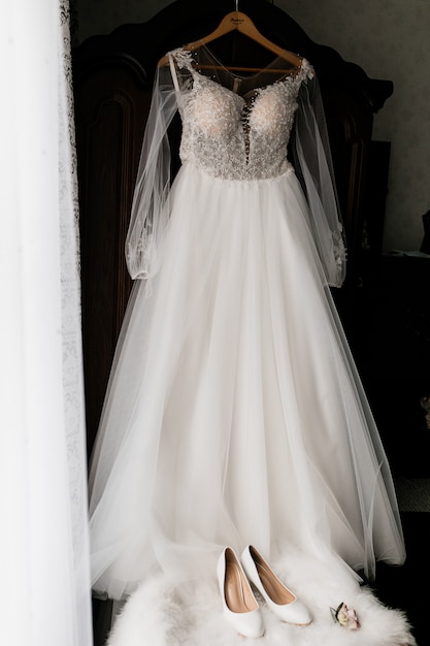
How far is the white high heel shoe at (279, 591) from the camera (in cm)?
162.2
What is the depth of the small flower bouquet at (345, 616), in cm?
152.5
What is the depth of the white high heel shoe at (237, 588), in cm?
159.0
